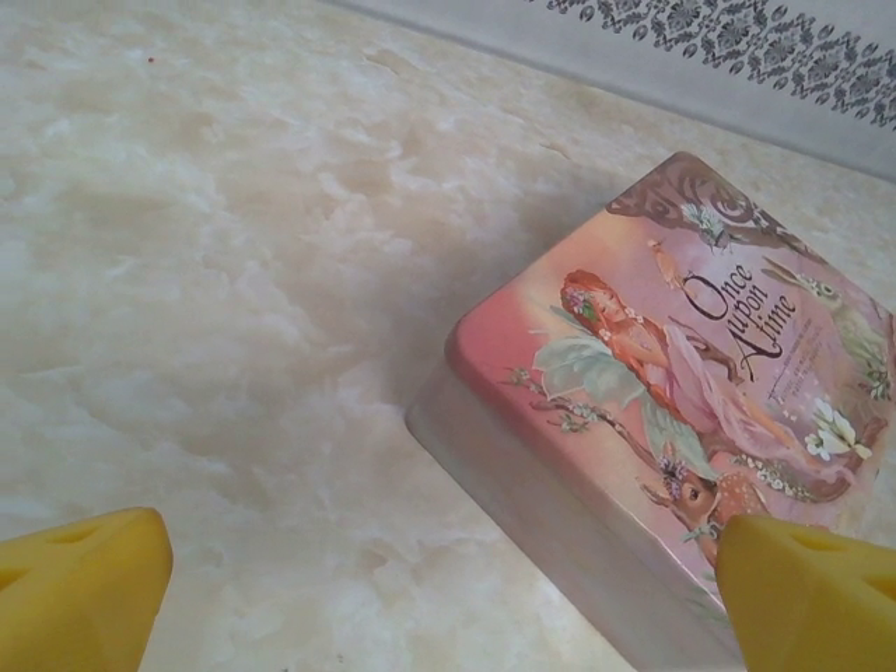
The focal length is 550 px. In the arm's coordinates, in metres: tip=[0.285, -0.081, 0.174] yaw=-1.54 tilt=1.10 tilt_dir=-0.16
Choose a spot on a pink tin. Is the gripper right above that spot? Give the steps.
Pink tin: pixel (679, 374)
Where the gripper would land: (304, 644)
Offset right in the image ≈ 0.137 m
Offset up in the image ≈ 0.102 m
Image right, in the arm's axes = (cos(yaw), sin(yaw)) = (cos(-1.54), sin(-1.54)) = (0.031, -1.000)
Image up, in the arm's axes = (-sin(yaw), cos(yaw)) = (1.000, 0.031)
Move = offset right × image right + offset up × image up = 0.137 × (0.031, -1.000) + 0.102 × (1.000, 0.031) = (0.106, -0.134) m
Target = tip + move = (0.285, -0.081) + (0.106, -0.134) = (0.391, -0.215) m
Distance to move = √(0.106² + (-0.134)²) = 0.171 m
Lined up (within 0.02 m)? 0.171 ≥ 0.02, so no
